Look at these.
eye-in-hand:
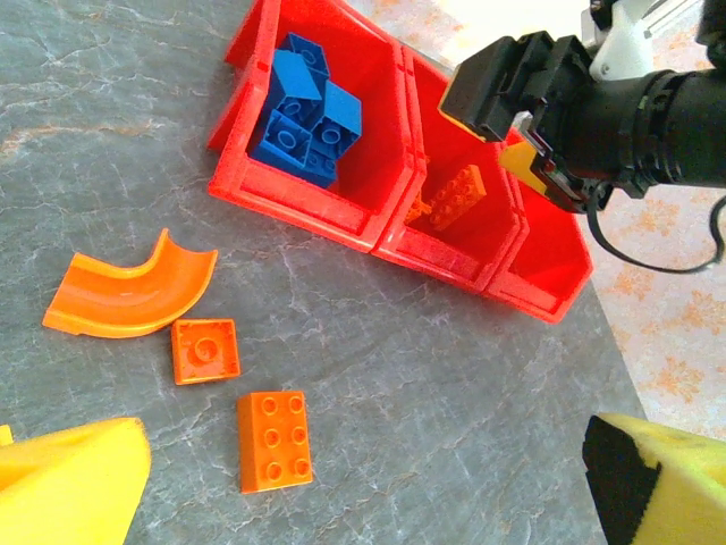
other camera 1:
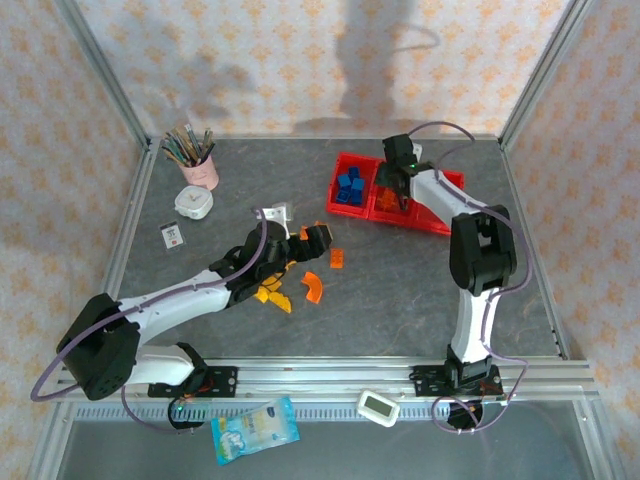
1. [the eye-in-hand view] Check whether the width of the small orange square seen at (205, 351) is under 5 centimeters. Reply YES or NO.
YES
